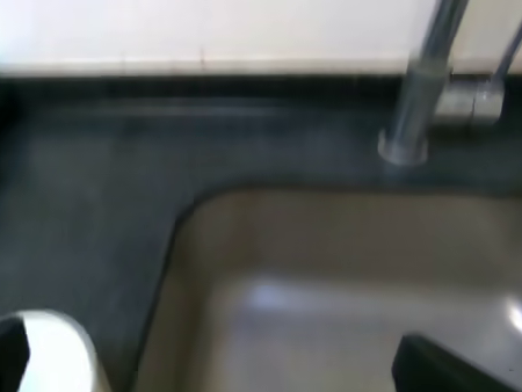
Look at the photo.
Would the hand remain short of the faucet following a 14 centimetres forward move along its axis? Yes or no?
Yes.

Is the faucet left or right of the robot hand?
Right.

